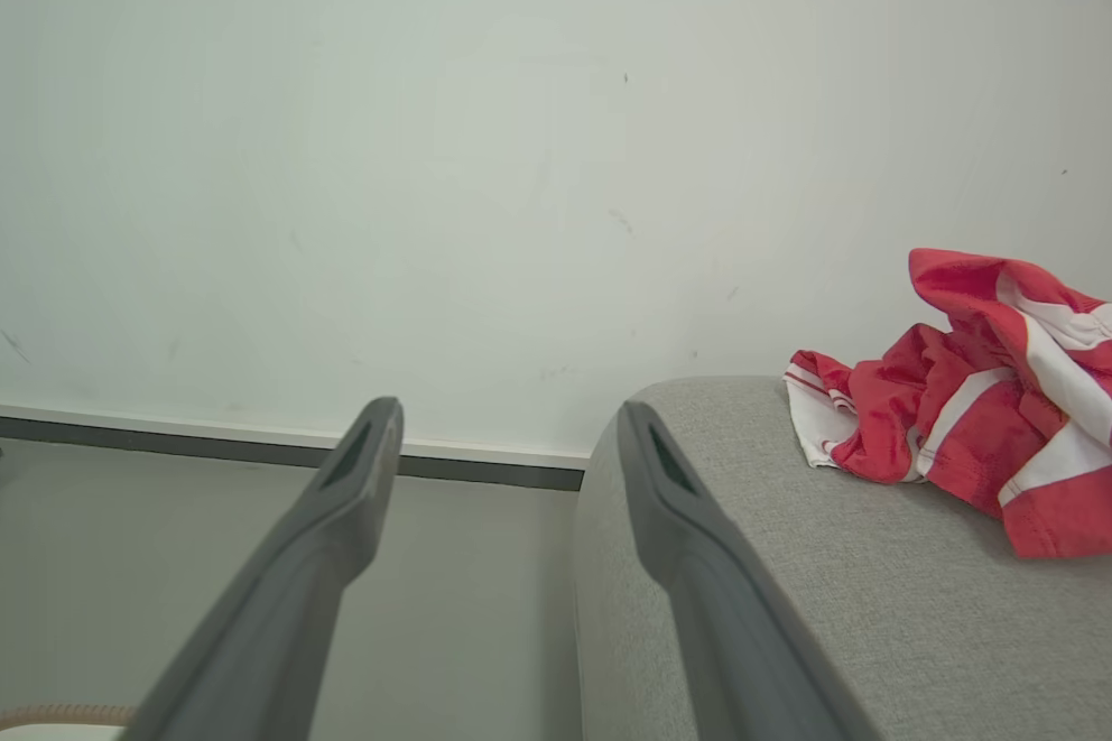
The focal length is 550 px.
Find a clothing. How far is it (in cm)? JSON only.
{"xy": [1011, 406], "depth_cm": 30.1}
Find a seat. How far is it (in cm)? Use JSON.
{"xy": [865, 608], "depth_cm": 27.7}
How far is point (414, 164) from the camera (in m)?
0.678
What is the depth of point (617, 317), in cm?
75.8
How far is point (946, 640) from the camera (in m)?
0.255
